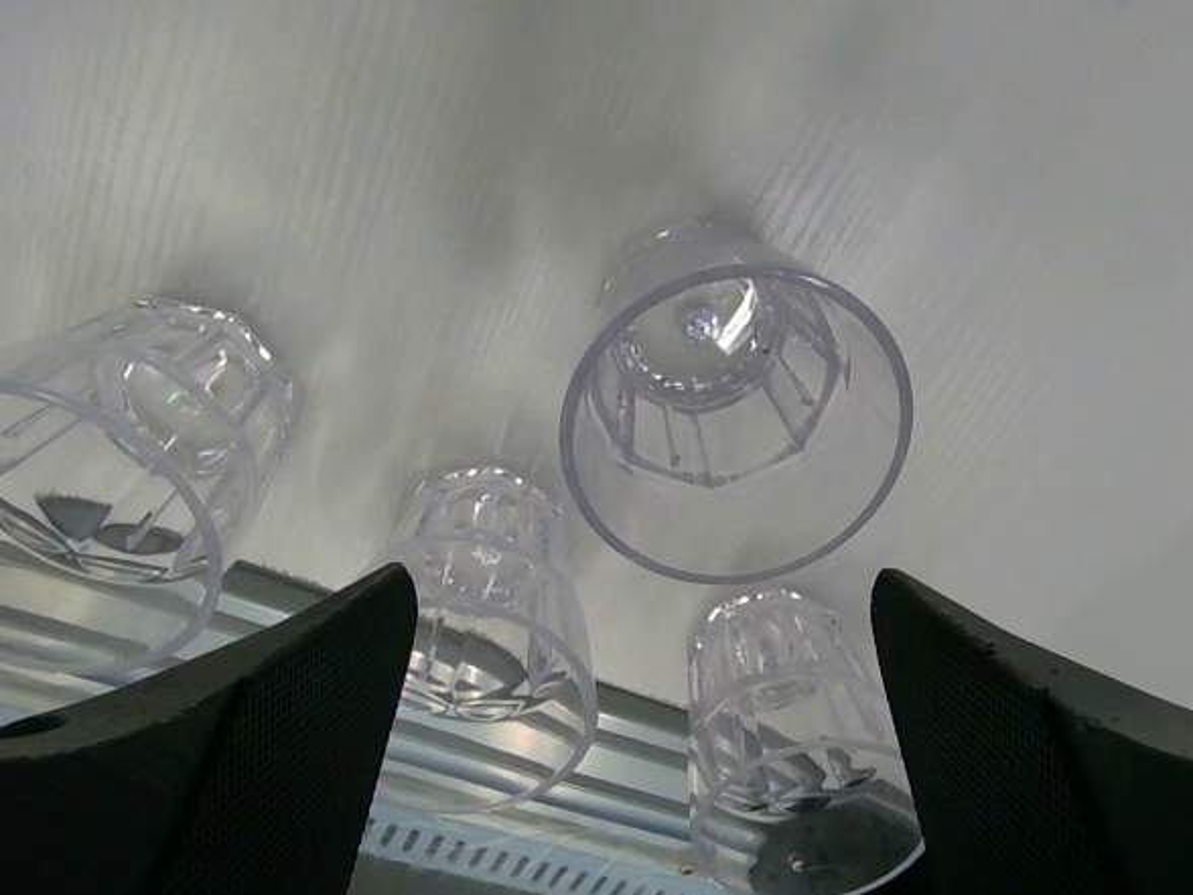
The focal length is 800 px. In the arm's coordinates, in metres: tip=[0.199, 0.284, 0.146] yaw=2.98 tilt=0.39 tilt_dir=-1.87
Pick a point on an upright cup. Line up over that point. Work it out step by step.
Upright cup: pixel (735, 396)
Spot straight below the gripper: (621, 356)
Error right in the image ~ 0.039 m
Error up in the image ~ -0.015 m
Image right, in the arm's axes = (cos(yaw), sin(yaw)) = (cos(2.98), sin(2.98)) = (-0.987, 0.161)
Image up, in the arm's axes = (-sin(yaw), cos(yaw)) = (-0.161, -0.987)
Move = error right * image right + error up * image up = 0.039 * (-0.987, 0.161) + (-0.015) * (-0.161, -0.987) = (-0.036, 0.021) m
New position = tip + move = (0.199, 0.284) + (-0.036, 0.021) = (0.163, 0.305) m
Length of the move = sqrt((-0.036)**2 + 0.021**2) = 0.042 m
Lined up to begin with (within 0.02 m)? 0.042 >= 0.02, so no
